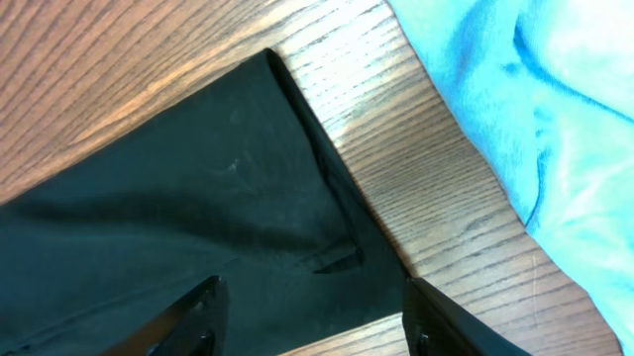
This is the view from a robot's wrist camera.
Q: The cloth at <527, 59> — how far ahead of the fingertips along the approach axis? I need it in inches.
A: 3.2
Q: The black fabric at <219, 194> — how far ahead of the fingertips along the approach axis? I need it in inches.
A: 4.8
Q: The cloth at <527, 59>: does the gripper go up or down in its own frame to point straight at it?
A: up
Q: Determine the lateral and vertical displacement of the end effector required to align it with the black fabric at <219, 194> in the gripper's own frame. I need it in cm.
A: left 6.6 / down 3.1
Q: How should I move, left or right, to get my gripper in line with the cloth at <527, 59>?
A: right
